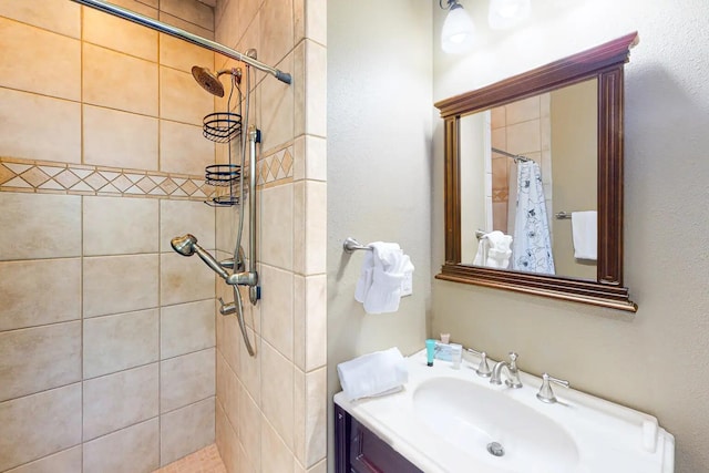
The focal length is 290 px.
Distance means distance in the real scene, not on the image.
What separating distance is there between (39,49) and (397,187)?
1.66m

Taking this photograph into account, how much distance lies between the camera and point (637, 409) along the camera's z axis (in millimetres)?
795

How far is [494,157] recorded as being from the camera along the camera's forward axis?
1126 millimetres

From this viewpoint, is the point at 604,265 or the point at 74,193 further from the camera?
the point at 74,193

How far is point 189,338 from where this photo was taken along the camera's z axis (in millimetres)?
1652

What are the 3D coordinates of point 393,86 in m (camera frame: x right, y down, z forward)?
(0.15, -0.58, 1.12)

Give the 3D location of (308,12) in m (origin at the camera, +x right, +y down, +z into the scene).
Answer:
(-0.14, -0.67, 0.85)

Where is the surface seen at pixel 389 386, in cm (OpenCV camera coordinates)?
(11, 48, 92)

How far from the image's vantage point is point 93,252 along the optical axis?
136 cm

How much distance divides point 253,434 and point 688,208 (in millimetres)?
1646

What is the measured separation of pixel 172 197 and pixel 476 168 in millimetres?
1564

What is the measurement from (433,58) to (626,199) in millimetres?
924

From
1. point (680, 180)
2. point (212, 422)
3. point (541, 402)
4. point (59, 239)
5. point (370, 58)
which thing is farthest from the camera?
point (212, 422)

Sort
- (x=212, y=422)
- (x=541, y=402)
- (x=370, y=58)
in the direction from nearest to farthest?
1. (x=541, y=402)
2. (x=370, y=58)
3. (x=212, y=422)

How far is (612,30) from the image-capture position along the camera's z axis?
825 mm

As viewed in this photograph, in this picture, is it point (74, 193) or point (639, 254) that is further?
point (74, 193)

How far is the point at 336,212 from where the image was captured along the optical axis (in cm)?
94

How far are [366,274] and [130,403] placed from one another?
1.50 m

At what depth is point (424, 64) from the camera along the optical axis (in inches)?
48.7

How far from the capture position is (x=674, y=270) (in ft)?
2.42

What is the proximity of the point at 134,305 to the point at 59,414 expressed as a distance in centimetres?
53

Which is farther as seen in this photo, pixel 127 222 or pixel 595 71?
pixel 127 222

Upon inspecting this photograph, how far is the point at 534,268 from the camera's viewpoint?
100 cm
